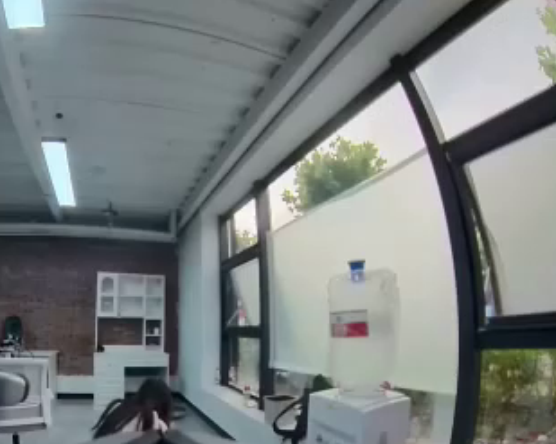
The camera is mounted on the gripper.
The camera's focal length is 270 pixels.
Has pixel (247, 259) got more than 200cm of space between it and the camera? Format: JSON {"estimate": true}
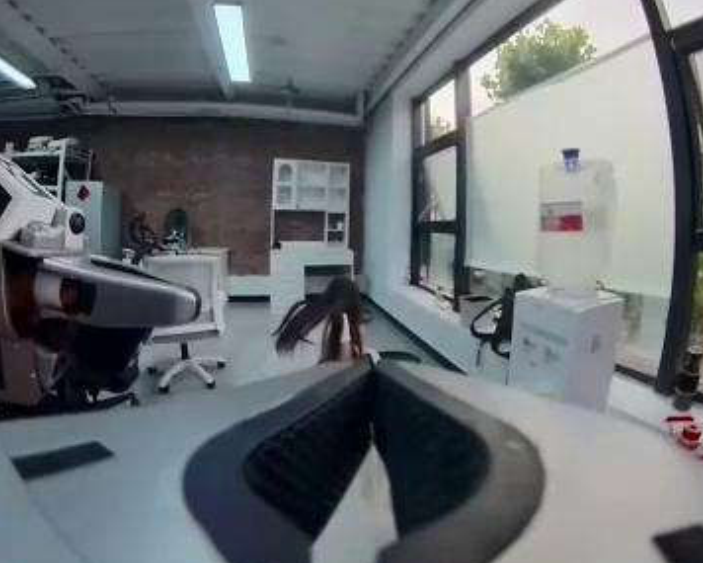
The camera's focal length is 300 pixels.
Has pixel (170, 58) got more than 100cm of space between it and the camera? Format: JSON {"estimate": true}
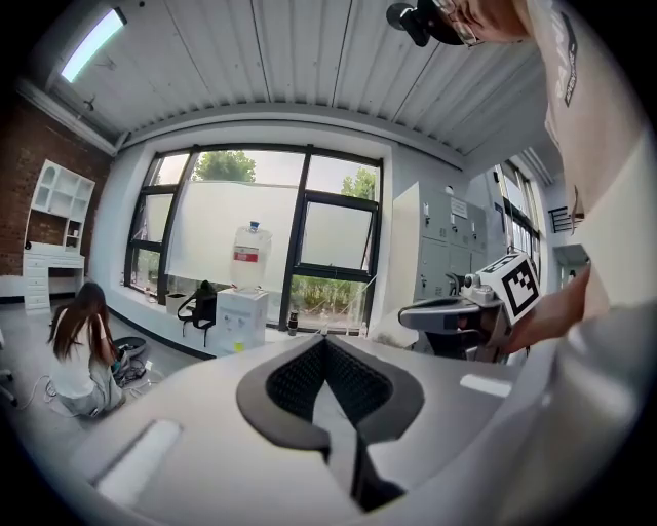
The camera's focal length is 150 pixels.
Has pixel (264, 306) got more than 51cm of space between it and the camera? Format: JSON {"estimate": true}
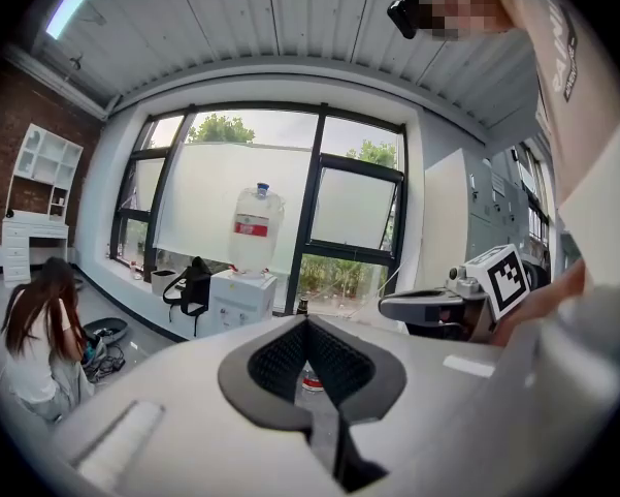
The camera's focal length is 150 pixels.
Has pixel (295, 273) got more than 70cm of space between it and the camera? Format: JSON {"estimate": true}
